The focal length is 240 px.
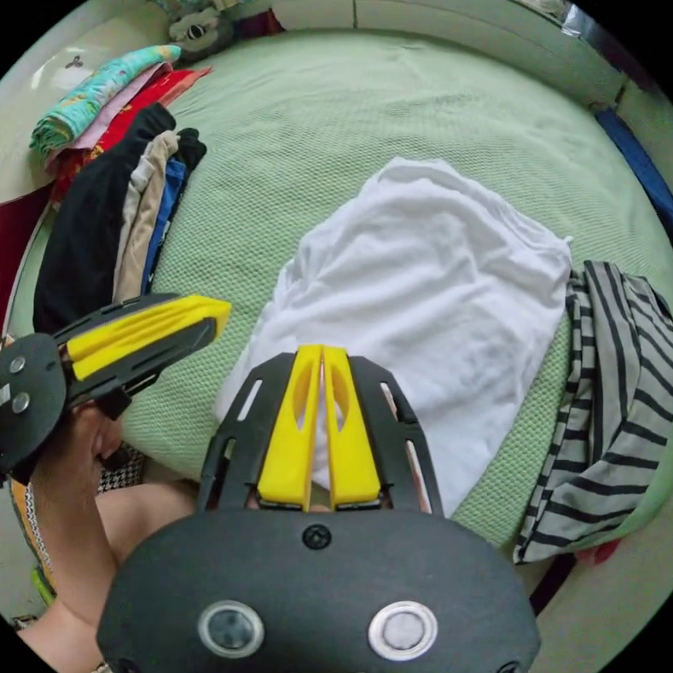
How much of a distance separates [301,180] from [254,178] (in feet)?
0.23

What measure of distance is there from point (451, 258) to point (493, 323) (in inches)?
2.91

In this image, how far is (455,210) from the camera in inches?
8.24

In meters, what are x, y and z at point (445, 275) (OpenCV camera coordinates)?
(0.105, -0.060, 0.215)

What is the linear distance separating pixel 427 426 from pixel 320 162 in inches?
13.56

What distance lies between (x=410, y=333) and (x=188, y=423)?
26.9cm

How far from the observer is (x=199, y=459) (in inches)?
9.15

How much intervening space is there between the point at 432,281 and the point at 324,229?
0.13m

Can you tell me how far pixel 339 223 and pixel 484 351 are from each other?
201 mm

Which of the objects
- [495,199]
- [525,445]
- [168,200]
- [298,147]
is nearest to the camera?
[525,445]

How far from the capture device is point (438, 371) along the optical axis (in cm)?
21.2

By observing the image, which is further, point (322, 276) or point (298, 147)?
point (298, 147)

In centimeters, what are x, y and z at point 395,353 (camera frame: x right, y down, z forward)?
(5.6, 1.6, 22.2)

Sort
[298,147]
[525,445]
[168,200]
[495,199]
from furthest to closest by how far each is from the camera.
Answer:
[298,147], [168,200], [495,199], [525,445]

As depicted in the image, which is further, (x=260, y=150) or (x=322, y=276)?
(x=260, y=150)

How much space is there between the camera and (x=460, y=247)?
211mm

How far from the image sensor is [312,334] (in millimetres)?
230

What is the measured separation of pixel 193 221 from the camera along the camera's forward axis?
0.917 feet

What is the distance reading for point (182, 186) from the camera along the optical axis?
0.887 ft

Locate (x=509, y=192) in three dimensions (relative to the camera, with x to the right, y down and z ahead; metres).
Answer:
(0.241, -0.204, 0.250)

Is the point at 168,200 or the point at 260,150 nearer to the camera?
the point at 168,200

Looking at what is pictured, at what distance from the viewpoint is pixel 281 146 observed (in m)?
0.29

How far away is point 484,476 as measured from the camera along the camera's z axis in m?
0.18
